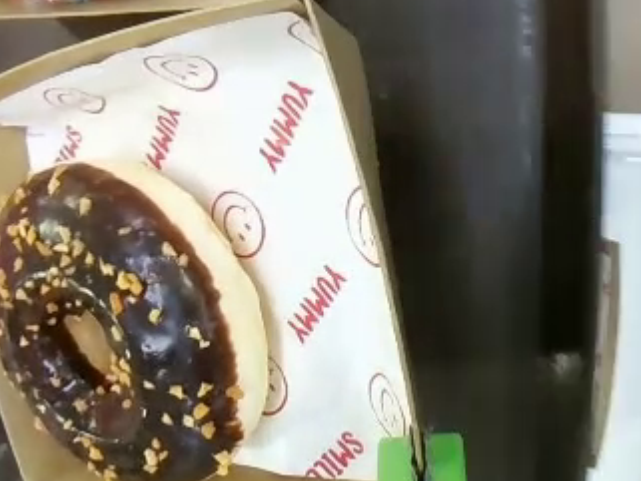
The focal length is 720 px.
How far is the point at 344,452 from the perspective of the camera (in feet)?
0.650

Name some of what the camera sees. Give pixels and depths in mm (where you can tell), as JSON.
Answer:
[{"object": "liner paper", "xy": [286, 150], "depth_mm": 173}, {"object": "chocolate nut donut", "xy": [114, 324]}]

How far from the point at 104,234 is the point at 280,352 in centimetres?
5.7

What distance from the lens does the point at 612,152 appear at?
1.124 ft

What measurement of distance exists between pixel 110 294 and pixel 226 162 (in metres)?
0.045

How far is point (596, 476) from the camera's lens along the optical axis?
395 mm

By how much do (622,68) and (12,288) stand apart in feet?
1.024

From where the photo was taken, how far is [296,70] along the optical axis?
0.534 feet

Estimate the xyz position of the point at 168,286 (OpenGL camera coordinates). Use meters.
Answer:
(-0.038, -0.011, -0.177)

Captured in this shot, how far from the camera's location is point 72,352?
0.206 m

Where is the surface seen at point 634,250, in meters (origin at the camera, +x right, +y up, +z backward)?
(0.167, -0.005, -0.360)

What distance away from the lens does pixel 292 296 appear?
18.8 centimetres

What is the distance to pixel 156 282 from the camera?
177 millimetres

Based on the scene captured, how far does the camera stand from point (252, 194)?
0.183 metres

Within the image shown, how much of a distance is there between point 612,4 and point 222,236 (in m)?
0.273
